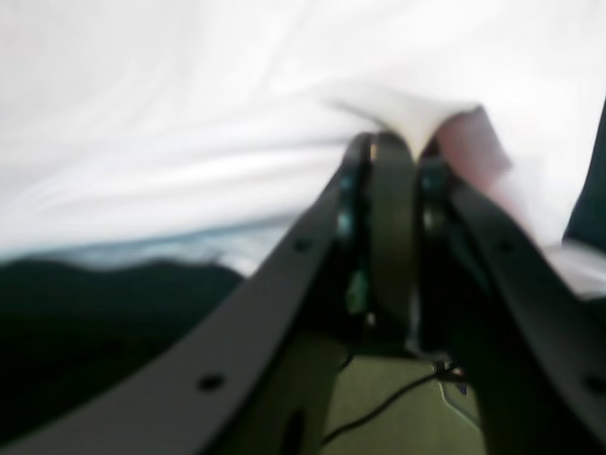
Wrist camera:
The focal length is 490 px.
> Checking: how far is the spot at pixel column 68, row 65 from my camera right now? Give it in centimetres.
29.9 cm.
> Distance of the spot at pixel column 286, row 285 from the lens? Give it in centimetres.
7.7 cm.
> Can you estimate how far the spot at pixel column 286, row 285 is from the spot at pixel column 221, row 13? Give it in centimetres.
19.6 cm.
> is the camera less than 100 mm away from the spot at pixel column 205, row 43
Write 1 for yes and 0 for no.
0
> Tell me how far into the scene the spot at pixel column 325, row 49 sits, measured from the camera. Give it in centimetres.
21.5 cm.
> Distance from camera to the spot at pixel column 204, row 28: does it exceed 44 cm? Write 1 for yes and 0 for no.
0
